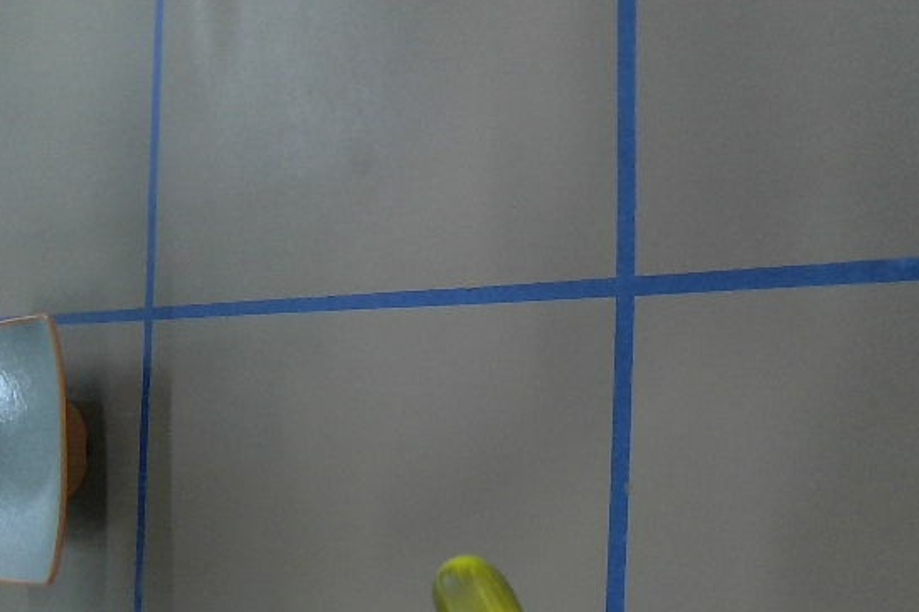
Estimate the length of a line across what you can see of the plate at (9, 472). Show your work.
Actual size ≈ 21.3 cm
Edges: (5, 320), (12, 583)
Size in the image = sqrt((12 - 5)^2 + (583 - 320)^2) = 263 px
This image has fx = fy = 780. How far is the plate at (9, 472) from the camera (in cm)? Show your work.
Distance from the camera = focal length * actual size / size in the image = 780 * 21.3 / 263 = 63.2 cm
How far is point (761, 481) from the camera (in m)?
0.360
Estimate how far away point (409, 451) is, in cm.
47.4
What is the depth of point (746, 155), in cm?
36.7
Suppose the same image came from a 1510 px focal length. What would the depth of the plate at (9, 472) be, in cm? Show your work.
Distance from the camera = focal length * actual size / size in the image = 1510 * 21.3 / 263 = 122.3 cm
